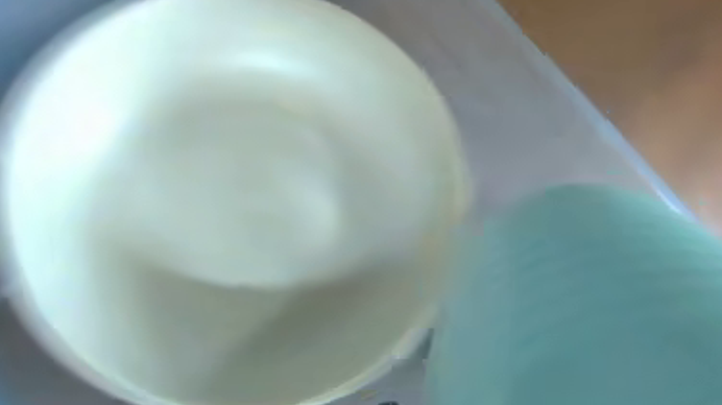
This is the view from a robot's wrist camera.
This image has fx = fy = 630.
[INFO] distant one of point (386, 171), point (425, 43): point (425, 43)
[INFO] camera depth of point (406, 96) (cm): 31.1
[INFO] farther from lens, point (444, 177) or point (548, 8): point (548, 8)
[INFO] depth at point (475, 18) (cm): 42.4
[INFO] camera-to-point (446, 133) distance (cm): 30.0
